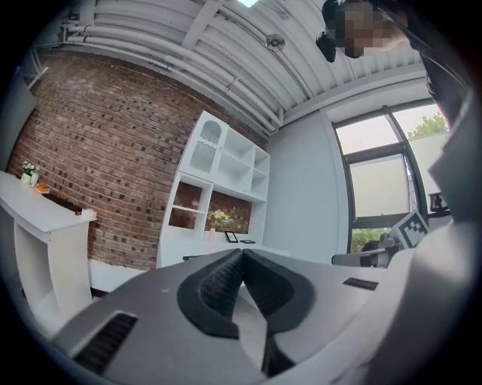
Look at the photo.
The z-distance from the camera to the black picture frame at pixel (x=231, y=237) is 112.9 centimetres.
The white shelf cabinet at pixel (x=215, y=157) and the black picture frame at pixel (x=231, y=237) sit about 80.8 centimetres from each other.
